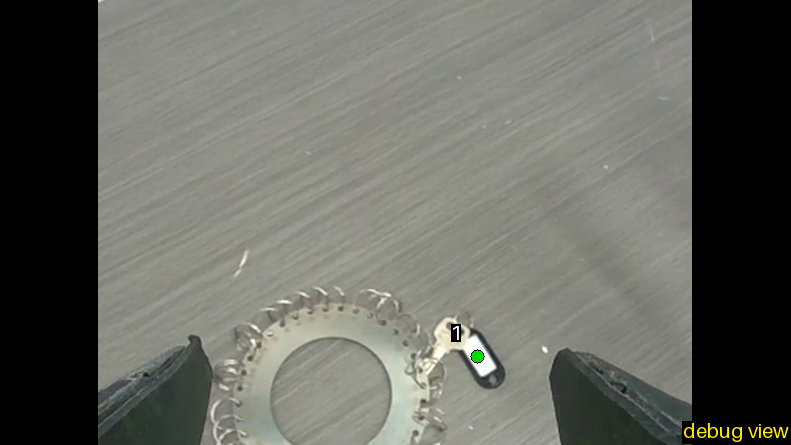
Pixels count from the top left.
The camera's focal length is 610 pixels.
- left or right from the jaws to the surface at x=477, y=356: right
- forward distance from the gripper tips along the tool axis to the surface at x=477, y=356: 165 millimetres
